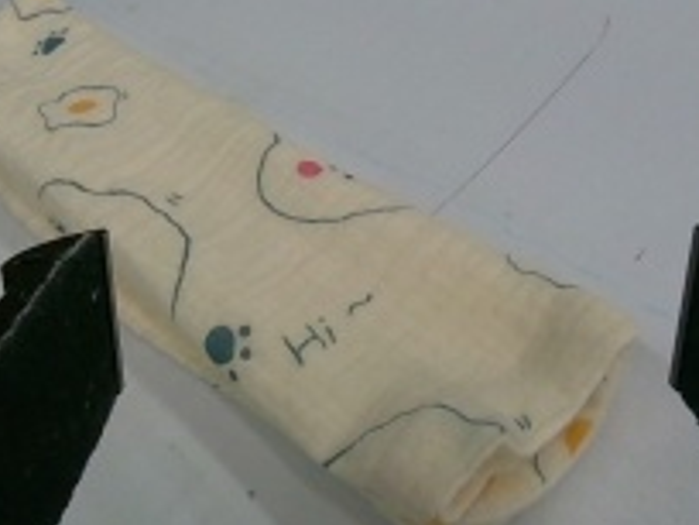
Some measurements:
Question: please estimate depth for the point at column 597, row 221
Use centimeters.
Answer: 21.1cm.

Question: What's the distance from my viewpoint to the cloth near column 279, row 289 in centimeters?
Answer: 19.2cm.

Question: For this image, determine the depth of the point at column 412, row 5. Use centimeters.
Answer: 28.8cm.

Question: I'm trying to figure out if the point at column 303, row 207 or the point at column 577, row 355 is closer to the camera. Which?
Answer: The point at column 577, row 355.

Question: Is the point at column 361, row 416 located more distant from the camera compared to the point at column 53, row 303?
Answer: Yes.

Question: How far from the cloth near column 279, row 289 is the point at column 611, row 492 in centimeters?
Answer: 9.1cm.

